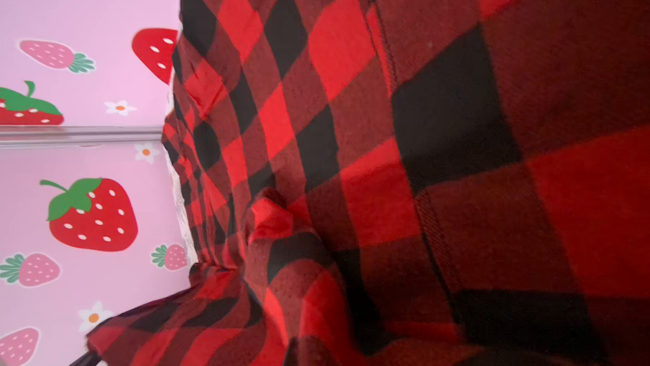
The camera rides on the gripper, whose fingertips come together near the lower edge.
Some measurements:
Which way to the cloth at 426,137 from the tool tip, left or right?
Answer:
Right.
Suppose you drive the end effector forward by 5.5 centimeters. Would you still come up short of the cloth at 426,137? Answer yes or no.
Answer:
No.
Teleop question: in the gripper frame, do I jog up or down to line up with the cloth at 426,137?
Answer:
Up.
